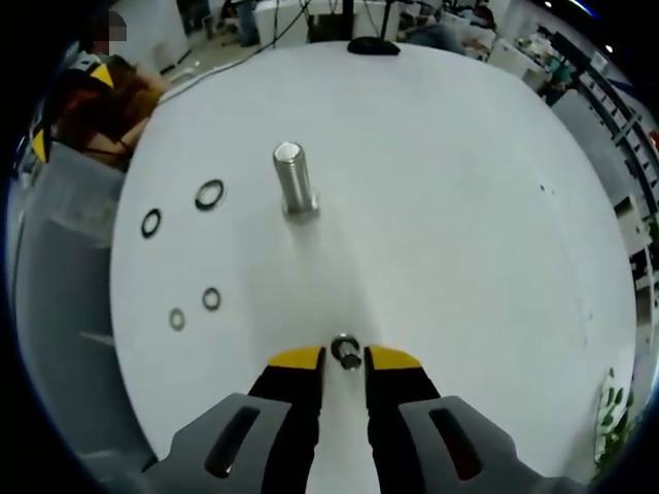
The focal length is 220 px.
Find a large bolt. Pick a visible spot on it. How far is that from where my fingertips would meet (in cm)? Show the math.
Where the fingertips would meet: at (343, 351), depth ≈ 12.5 cm
Large bolt: at (293, 180), depth ≈ 13.0 cm
Forward = object depth − fingertip depth = 13.0 − 12.5 = 0.5 cm
Right of the fingertips ≈ -3.1 cm
Down from the fingertips ≈ -10.6 cm
Distance = √(forward² + right² + down²) = √(0.5² + (-3.1)² + (-10.6)²) = 11.1 cm
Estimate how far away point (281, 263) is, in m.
0.162
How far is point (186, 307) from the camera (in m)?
0.148
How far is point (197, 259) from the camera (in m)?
0.161
